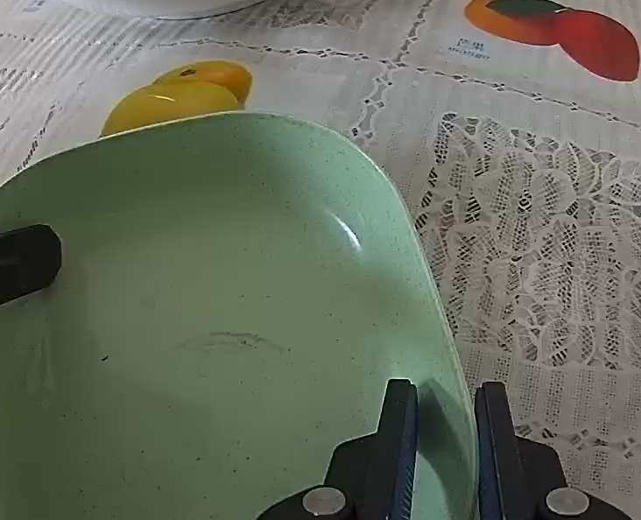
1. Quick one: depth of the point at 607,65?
200 mm.
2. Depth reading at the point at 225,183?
162 mm.
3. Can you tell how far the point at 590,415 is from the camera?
128 mm.
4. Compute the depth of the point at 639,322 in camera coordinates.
140 mm.
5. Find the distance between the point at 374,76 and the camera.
196 mm.
